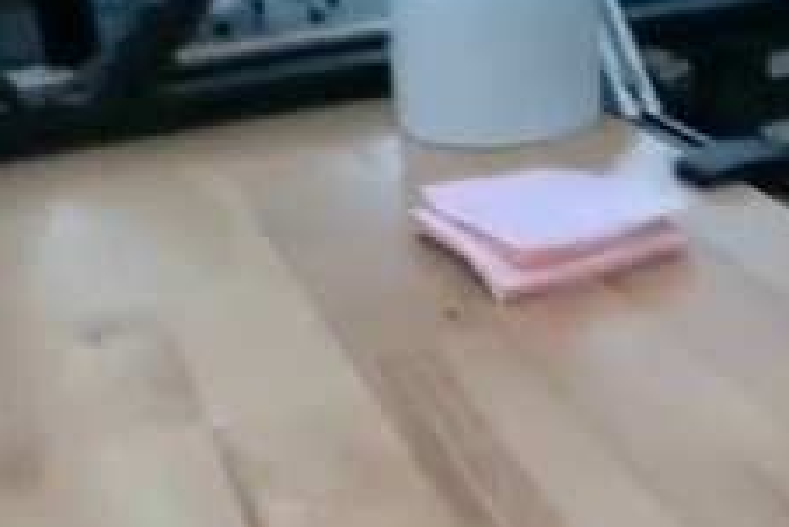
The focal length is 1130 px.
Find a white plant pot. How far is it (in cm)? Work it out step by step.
Location: (493, 47)
Edges: (389, 64), (601, 42)
Apparent span = √((601 − 389)² + (64 − 42)²) = 213 px
Actual span ≈ 9.6 cm
Distance from the camera = focal length × actual span / apparent span = 1130 × 9.6 / 213 = 50.9 cm
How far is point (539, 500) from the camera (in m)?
0.279
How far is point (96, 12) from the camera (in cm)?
95.5
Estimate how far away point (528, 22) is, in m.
0.485
